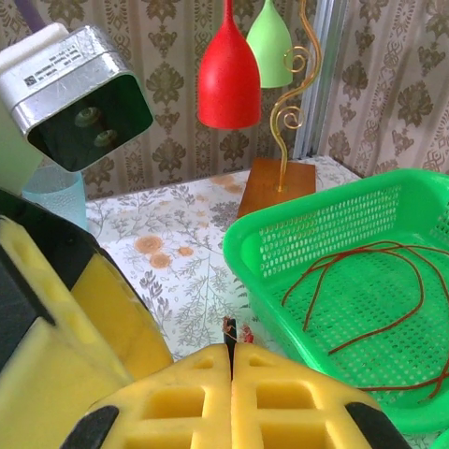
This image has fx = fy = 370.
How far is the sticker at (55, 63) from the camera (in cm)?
11.6
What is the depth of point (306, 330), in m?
0.409
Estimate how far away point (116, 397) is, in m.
0.067
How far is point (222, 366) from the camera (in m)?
0.078
